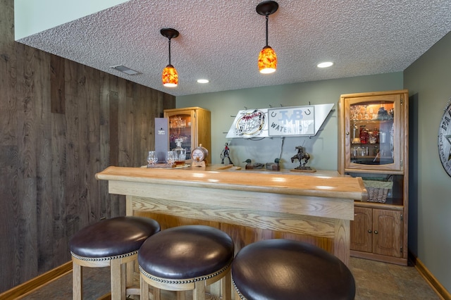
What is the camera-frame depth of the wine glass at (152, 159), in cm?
206.2
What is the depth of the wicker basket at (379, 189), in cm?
260.9
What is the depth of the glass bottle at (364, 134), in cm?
277.5
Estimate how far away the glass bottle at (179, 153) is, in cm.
224.2
